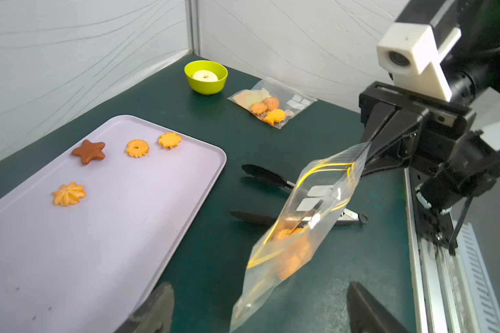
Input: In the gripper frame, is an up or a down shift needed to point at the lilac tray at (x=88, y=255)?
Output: down
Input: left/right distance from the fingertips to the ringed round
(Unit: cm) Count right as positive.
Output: -24.2
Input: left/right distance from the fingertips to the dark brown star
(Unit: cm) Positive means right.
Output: -31.1
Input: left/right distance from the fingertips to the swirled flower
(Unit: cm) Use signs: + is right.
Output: -30.1
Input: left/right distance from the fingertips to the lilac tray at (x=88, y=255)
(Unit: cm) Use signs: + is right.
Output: -23.8
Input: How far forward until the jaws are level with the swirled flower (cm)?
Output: 23.0
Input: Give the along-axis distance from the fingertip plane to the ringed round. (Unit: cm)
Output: 33.9
